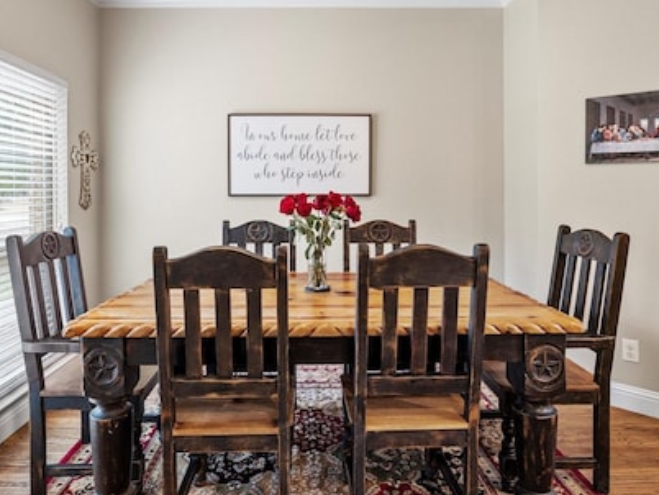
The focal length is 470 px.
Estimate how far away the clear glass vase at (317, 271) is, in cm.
220.5
